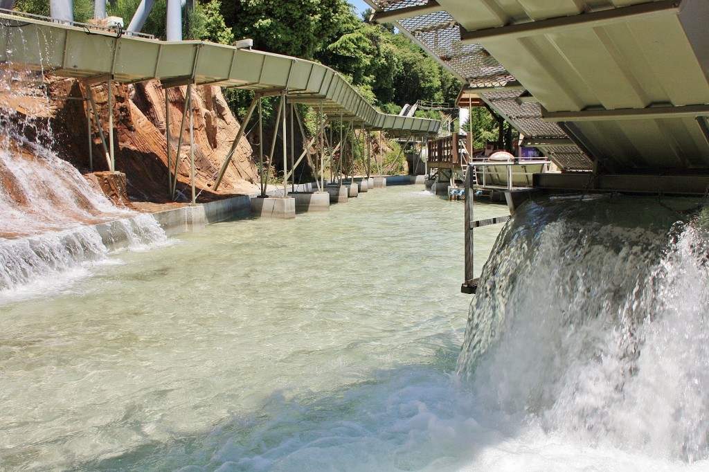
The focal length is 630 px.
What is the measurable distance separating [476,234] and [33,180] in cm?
1021

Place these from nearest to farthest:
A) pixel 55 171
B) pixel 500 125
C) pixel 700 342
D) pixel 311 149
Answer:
pixel 700 342
pixel 55 171
pixel 500 125
pixel 311 149

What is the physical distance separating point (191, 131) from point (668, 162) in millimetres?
12932

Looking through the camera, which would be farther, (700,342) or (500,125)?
(500,125)

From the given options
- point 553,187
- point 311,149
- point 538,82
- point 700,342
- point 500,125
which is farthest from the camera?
point 311,149

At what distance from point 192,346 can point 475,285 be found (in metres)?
3.19

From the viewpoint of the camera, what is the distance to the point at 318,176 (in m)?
37.9

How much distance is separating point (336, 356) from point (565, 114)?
335 centimetres

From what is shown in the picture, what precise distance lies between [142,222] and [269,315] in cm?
667

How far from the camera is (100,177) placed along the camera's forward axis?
15.1 metres

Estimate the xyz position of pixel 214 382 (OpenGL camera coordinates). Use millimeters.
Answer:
(-1329, -1388, -5988)

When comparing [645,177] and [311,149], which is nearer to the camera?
[645,177]

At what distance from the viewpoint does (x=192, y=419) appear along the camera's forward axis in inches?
205

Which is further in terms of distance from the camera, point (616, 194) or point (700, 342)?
point (616, 194)

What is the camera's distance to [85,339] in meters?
7.21

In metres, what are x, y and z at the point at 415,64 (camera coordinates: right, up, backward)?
(6.24, 17.46, -64.38)

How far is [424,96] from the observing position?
6644 cm

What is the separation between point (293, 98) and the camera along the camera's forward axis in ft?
75.1

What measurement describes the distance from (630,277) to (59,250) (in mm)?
9002

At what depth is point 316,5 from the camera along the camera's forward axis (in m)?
34.6

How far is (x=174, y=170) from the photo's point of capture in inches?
803

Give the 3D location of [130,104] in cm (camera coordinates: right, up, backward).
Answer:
(-730, 430, -2058)

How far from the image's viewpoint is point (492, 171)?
22328 millimetres
